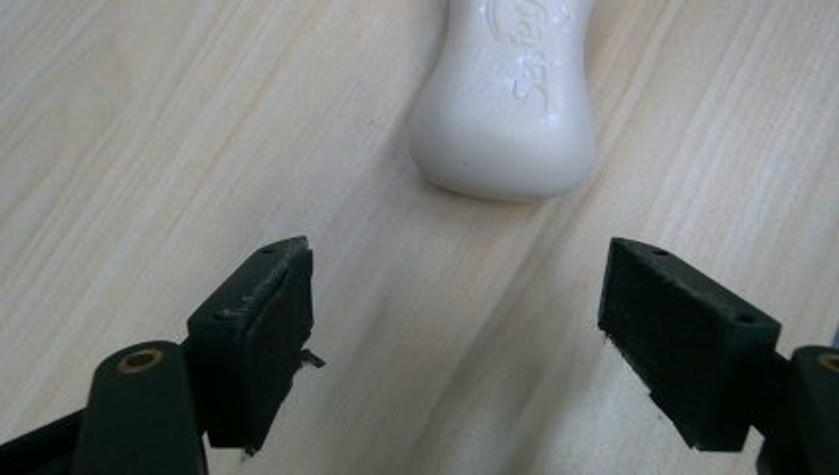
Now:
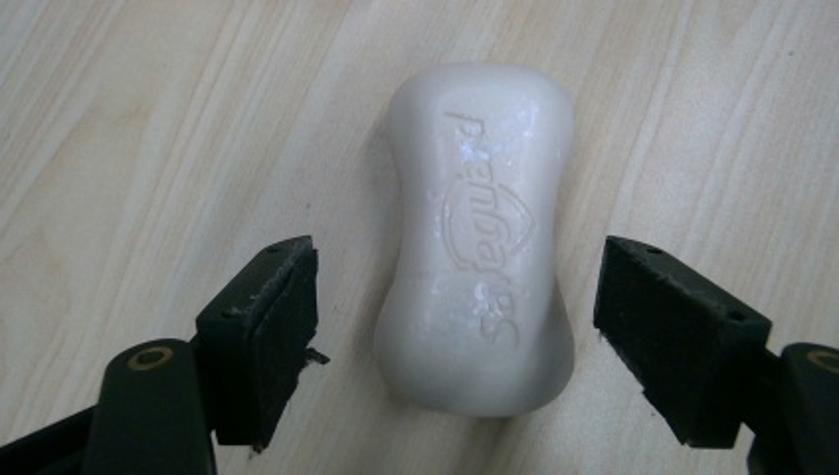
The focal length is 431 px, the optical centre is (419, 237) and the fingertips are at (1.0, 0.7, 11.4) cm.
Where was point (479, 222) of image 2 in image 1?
[520, 7]
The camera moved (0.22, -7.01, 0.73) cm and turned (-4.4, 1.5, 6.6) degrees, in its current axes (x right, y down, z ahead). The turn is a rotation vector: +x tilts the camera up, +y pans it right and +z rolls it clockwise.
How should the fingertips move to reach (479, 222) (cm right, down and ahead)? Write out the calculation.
Same point in image 1: (520, 7)
Lens distortion: small
With the camera's turn undone = (520, 7) rotated by (4.4, -1.5, -6.6) degrees = (483, -46)
Disparity in y = -46 − 222 = -268 px
Pixels from centre = -46 − 237 = -283 px
Depth = (focal length × move down − pixels from centre × move ahead) / disparity = (431 × (-7.01) − (-283) × 0.73) / (-268) = (-3021.31 − (-206.59)) / (-268) = -2814.72 / (-268) = 10.5 cm
Right of the camera = (x − centre x) × depth / focal length = (479 − 419) × 10.5 / 431 = 1.5 cm
Down from the camera = (y − centre y) × depth / focal length = (222 − 237) × 10.5 / 431 = -0.4 cm
From the fingertips = (right, down, depth) − fingertips = (1.5, -0.4, 10.5) − (1.0, 0.7, 11.4) = (0.5, -1.1, -0.9) cm
Would the fingertips close on that exact spot? maybe
